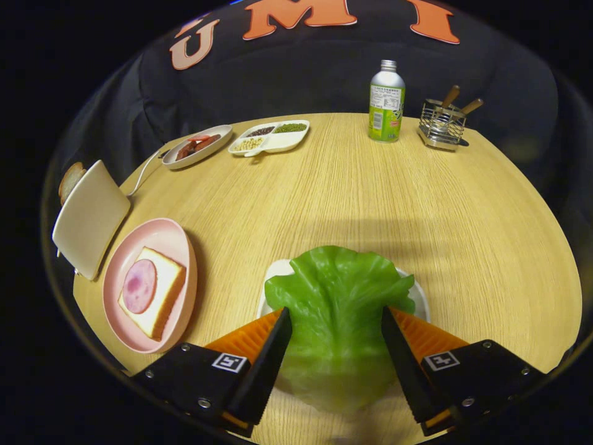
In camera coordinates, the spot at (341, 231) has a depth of 216 mm.
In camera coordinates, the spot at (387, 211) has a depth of 223 mm.
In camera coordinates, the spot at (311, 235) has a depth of 221 mm.
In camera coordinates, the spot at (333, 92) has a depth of 495 mm.
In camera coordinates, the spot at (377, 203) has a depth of 236 mm.
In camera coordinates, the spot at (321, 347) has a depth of 122 mm.
